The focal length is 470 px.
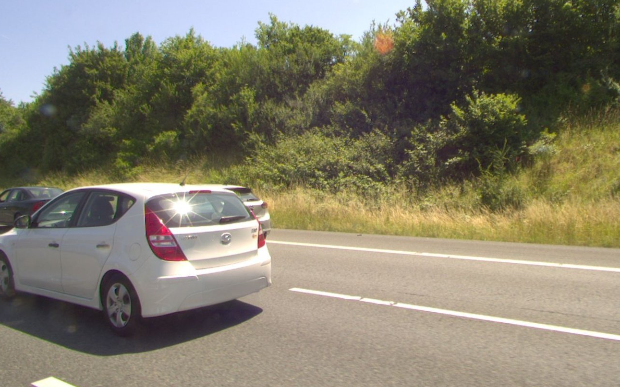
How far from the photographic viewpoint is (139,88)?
38044 mm

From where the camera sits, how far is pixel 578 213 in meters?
11.5

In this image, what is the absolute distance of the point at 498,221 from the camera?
45.3ft

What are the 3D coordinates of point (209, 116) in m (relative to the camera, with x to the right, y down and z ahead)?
(-6.33, -4.71, 30.29)

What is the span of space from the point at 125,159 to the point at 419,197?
74.4ft

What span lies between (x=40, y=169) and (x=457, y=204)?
34.5 metres

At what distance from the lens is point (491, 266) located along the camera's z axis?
820cm

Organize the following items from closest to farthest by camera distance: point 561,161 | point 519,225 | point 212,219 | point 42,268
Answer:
point 212,219 < point 42,268 < point 519,225 < point 561,161

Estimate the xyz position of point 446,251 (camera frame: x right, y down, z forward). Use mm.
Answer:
(2999, 1217, 10181)

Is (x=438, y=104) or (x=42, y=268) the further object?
(x=438, y=104)

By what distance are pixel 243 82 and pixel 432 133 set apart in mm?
14180

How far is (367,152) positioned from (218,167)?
1056cm

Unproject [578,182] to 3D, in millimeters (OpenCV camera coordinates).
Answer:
(9072, -362, 15391)

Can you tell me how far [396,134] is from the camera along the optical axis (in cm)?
2147

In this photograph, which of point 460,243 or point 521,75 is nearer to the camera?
point 460,243

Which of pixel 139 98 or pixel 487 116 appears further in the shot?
pixel 139 98

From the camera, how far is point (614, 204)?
1289cm

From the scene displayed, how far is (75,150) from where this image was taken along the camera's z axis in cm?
3638

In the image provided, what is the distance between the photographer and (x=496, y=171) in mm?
17233

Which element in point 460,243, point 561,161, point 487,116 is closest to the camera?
point 460,243

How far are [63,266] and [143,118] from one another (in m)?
35.2

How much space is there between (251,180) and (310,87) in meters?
7.62

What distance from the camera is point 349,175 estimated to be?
20256mm
